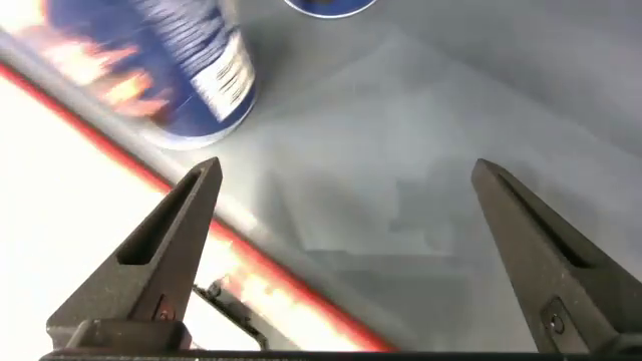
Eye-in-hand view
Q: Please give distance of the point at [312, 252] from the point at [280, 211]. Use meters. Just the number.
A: 0.024
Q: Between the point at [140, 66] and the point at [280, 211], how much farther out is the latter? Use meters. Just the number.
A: 0.050
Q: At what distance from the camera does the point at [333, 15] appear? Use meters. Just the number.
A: 0.188
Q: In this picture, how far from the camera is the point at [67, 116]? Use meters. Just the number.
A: 0.179
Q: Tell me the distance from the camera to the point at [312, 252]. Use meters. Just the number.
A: 0.150
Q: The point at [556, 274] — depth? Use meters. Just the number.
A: 0.077
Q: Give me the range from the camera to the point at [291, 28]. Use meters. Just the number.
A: 0.188
